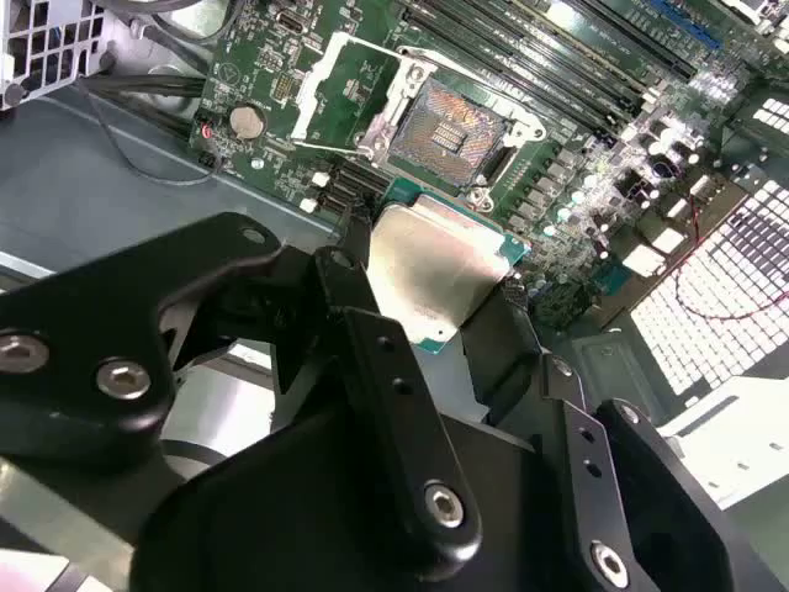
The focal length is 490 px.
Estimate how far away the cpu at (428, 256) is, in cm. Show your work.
True size ≈ 4.1 cm
Opposite edges: (382, 213), (479, 303)
Size in the image = √((479 - 382)² + (303 - 213)²) = 132 px
Distance = focal length × true size / size in the image = 490 × 4.1 / 132 = 15.2 cm
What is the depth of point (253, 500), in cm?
6.2
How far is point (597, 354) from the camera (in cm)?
31.5
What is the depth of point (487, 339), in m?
0.140
